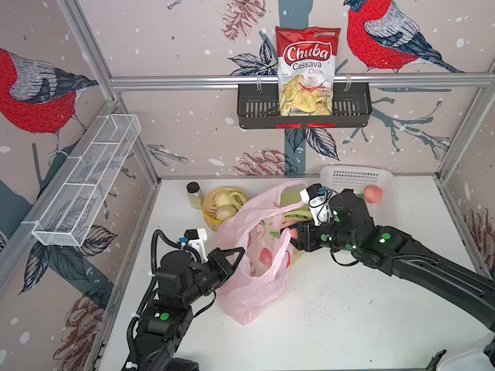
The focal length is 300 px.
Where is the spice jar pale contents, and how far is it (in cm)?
(194, 194), 107.2 cm
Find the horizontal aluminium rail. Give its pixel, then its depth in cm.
(417, 80), 96.7 cm
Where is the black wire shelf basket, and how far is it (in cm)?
(258, 105), 95.8 cm
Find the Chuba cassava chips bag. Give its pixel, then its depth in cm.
(306, 84), 87.0 cm
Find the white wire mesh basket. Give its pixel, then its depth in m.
(85, 178), 0.800 m
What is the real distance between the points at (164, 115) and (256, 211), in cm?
52.4
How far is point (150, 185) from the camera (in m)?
1.27
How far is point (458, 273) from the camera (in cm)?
48.6
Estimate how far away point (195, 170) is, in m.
1.25
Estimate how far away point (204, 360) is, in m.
0.82
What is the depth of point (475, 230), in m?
1.08
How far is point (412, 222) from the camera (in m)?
1.09
